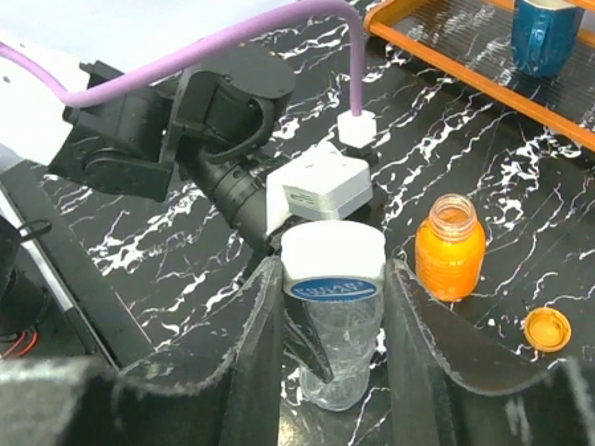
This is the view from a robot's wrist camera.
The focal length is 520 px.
- Does the width of the bottle at column 451, row 236 exceed 10 cm?
- no
- Tell me which of the bottle at column 451, row 236 and the blue label is more distant from the lens.
- the bottle
- What distance separates the orange cap from the camera, in cm?
- ~49.1 cm
